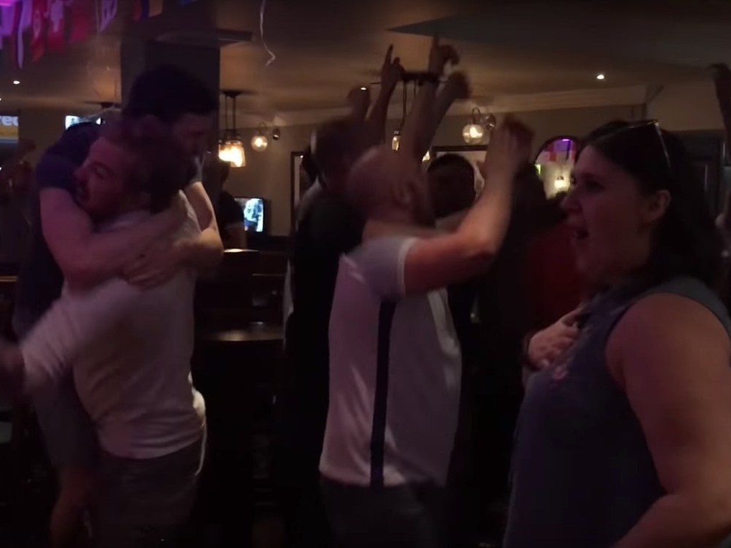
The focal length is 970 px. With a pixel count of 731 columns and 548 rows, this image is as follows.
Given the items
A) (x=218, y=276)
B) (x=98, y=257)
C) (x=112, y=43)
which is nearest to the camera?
(x=98, y=257)

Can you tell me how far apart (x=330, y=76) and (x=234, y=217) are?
2.91 meters

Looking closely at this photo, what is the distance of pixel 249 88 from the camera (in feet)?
29.3

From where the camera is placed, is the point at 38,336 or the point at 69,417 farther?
the point at 69,417

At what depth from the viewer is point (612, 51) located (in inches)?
254

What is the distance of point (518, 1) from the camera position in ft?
15.8

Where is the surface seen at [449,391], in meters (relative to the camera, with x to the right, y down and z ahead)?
(0.14, 0.19, 1.60)

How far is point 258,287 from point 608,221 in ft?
9.10

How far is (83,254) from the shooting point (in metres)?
1.43

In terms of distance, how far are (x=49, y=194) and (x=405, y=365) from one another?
0.64 m

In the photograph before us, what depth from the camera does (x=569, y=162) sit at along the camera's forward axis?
9.05 meters

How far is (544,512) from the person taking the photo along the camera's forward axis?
46.5 inches

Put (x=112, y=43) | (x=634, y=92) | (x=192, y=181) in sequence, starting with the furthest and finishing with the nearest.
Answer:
(x=634, y=92)
(x=112, y=43)
(x=192, y=181)

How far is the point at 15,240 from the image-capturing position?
528cm

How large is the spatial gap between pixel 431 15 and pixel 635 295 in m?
3.97

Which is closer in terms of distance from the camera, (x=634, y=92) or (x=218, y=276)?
(x=218, y=276)

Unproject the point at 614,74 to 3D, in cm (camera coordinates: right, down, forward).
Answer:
(198, -158, 768)

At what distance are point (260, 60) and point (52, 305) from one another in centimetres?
567

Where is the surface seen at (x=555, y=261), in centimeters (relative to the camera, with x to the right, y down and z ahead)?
(47, -3, 238)

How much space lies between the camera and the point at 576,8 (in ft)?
16.4

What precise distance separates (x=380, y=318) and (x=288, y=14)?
3.81 meters

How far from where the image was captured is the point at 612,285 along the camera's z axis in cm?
118

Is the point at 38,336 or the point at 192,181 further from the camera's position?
the point at 192,181
